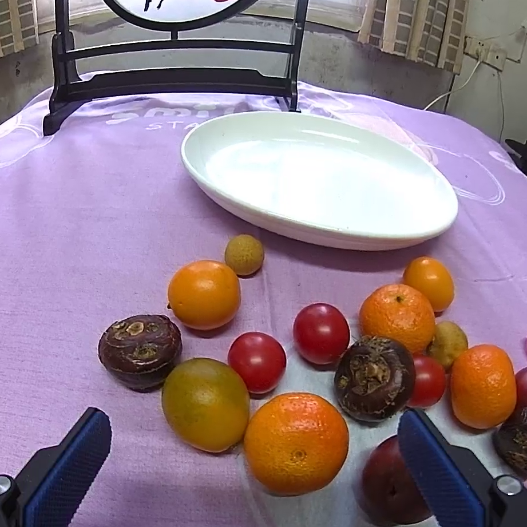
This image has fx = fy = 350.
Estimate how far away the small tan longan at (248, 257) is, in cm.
21.7
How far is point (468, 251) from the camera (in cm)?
27.9
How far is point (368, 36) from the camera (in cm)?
72.6
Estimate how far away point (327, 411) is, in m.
0.135
